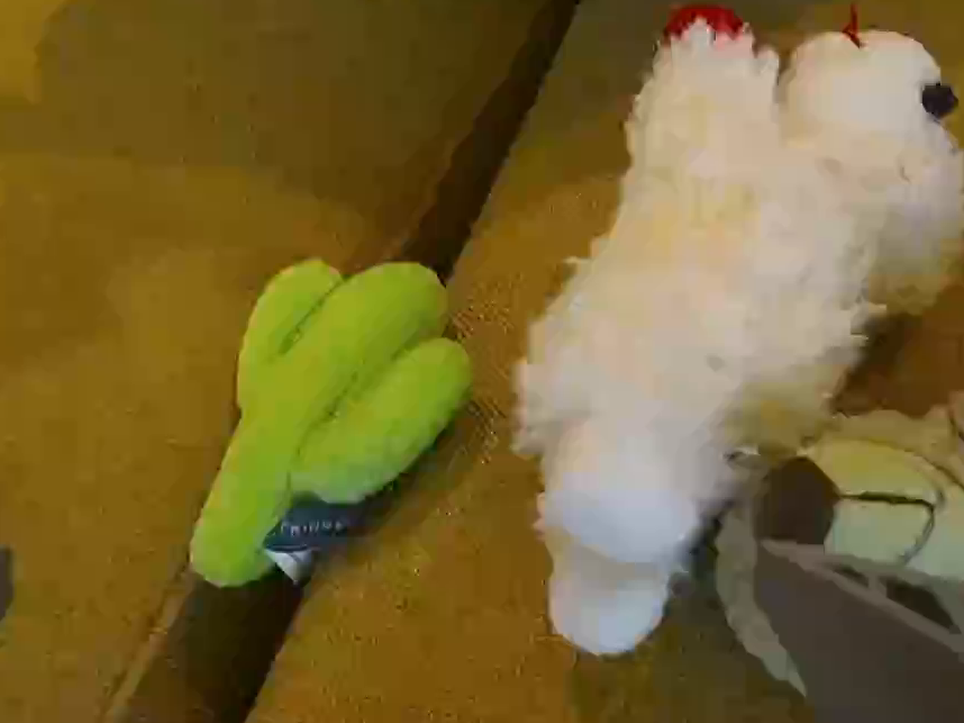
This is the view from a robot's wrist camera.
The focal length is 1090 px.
Taking the lime-green cactus as the reference point, is the fluffy white animal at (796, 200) to the right or to the left in the picture?
Answer:
Right
in the photo, does the lime-green cactus have to go down or up to get to the fluffy white animal?
Answer:
Up
Is the fluffy white animal broader than 4 cm?
Answer:
Yep
